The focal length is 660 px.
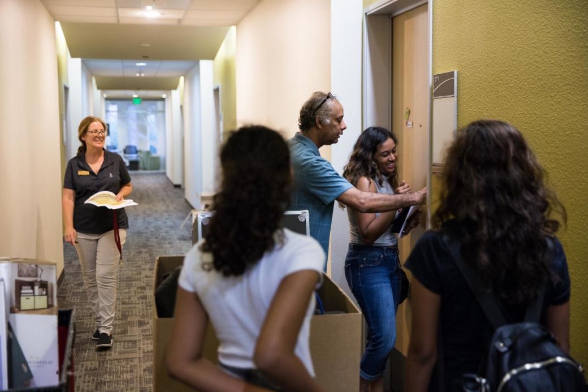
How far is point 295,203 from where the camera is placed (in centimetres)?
267

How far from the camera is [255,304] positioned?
1310 mm

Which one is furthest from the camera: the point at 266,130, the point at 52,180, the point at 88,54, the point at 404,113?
the point at 88,54

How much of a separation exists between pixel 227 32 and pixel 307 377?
7.64 metres

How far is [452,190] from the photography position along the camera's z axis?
1.51 meters

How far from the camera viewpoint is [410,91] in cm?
336

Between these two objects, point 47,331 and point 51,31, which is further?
point 51,31

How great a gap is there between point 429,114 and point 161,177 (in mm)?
19559

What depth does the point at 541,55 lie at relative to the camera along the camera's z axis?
2063mm

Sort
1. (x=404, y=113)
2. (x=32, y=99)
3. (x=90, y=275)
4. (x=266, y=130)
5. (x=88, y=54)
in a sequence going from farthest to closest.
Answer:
(x=88, y=54)
(x=32, y=99)
(x=90, y=275)
(x=404, y=113)
(x=266, y=130)

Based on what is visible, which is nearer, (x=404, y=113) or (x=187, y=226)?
(x=404, y=113)

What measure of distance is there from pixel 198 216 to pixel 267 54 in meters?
3.83

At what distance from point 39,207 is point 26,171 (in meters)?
0.65

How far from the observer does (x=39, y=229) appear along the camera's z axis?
529 centimetres

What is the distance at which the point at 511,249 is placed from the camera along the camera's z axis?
4.72 ft

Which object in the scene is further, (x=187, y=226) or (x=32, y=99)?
(x=187, y=226)

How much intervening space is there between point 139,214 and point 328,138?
9376 mm

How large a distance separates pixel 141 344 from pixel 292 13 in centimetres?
259

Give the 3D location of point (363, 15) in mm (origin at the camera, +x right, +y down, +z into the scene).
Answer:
(381, -991, 3642)

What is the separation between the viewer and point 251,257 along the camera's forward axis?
1300 millimetres

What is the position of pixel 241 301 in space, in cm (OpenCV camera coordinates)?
(-10, 21, 132)

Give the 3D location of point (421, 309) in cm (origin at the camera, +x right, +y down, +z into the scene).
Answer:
(29, 26, 151)

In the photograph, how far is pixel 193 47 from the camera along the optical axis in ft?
30.6
